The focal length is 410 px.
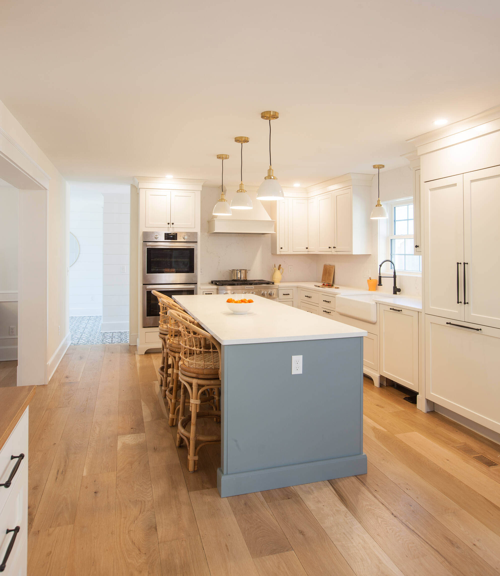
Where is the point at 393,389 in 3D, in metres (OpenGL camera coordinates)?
(1.46, -1.04, -4.13)

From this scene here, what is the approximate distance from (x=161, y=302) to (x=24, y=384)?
6.10 feet

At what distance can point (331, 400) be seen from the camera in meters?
2.44

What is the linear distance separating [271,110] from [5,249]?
4187 mm

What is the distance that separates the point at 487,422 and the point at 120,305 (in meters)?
6.16

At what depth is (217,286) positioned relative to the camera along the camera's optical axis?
18.8 ft

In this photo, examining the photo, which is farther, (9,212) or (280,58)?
(9,212)

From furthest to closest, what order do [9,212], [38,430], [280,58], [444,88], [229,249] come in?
[229,249], [9,212], [38,430], [444,88], [280,58]

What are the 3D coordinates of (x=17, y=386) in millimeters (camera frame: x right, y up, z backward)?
(-747, -318, -1304)

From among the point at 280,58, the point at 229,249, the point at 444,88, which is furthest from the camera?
the point at 229,249

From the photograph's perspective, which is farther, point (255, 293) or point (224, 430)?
point (255, 293)

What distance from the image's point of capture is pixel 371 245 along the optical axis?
17.3 ft

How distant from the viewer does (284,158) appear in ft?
14.0

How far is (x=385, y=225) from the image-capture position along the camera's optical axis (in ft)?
16.8

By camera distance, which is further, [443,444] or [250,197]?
[250,197]

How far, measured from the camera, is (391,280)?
16.2ft

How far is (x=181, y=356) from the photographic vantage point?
2.72 m

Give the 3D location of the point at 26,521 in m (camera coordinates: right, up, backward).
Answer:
(-0.75, -0.79, -1.36)

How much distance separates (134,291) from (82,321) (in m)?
2.74

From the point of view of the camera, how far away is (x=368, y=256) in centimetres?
534

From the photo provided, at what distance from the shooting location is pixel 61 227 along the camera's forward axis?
17.9 ft

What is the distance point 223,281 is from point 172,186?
155 centimetres

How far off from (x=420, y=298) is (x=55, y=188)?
4.45 meters
